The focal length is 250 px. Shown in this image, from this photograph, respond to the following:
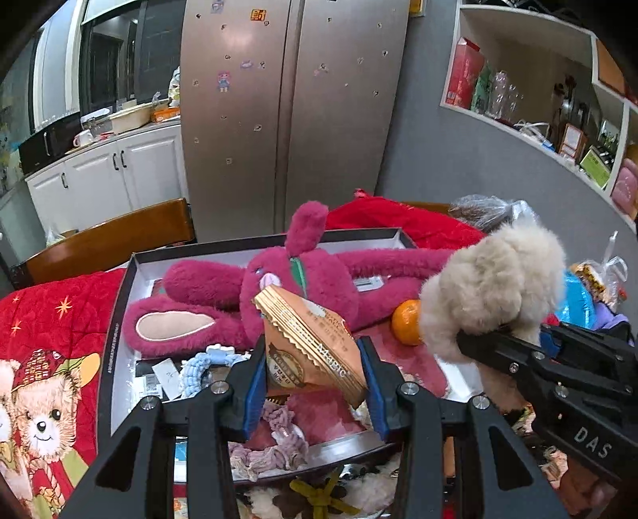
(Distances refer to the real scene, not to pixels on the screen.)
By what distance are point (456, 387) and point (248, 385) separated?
0.612ft

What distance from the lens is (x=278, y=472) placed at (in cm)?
10.1

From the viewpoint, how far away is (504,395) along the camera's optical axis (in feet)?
0.304

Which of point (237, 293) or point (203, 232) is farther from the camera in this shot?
point (203, 232)

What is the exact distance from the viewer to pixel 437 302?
124mm

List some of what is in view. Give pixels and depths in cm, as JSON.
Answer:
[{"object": "tray", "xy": [119, 303], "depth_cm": 16.9}, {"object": "snack packet", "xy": [308, 343], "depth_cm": 8.6}]

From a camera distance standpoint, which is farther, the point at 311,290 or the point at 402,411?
the point at 311,290

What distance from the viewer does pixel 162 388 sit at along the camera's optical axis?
0.473 ft

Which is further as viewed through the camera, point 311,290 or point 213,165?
point 213,165

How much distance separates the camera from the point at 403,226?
32.8 cm

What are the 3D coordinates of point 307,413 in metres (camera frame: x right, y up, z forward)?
(-0.004, -0.099, 0.156)

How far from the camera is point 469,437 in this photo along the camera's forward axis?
0.172ft

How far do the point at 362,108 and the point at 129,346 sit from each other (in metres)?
1.101

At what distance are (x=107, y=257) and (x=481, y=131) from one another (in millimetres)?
1077

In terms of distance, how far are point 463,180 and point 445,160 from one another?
121 millimetres

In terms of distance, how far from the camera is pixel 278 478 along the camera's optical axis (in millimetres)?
98

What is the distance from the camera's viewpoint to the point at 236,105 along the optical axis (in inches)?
28.61

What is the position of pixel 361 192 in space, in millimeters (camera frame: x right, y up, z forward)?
(71, 123, 345)
